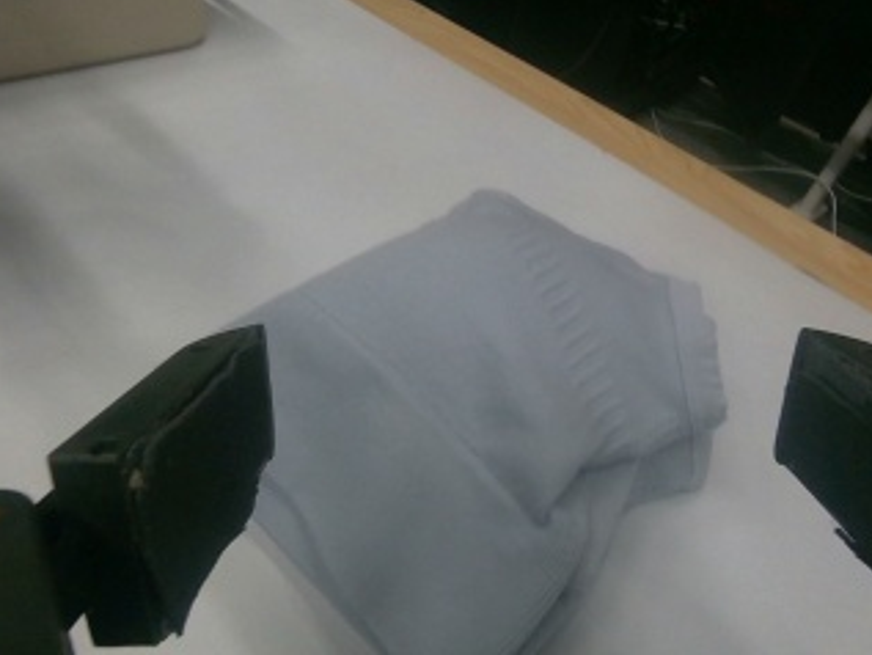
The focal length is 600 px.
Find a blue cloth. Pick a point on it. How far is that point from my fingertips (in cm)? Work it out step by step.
Where the fingertips would meet: at (510, 370), depth ≈ 11.2 cm
Blue cloth: at (496, 375), depth ≈ 18.9 cm
Ahead = object depth − fingertip depth = 18.9 − 11.2 = 7.7 cm
Right of the fingertips ≈ 0.2 cm
Down from the fingertips ≈ 0.7 cm
Total distance = √(ahead² + right² + down²) = √(7.7² + 0.2² + 0.7²) = 7.7 cm
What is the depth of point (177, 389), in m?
0.073
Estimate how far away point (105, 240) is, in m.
0.281
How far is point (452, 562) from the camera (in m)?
0.173
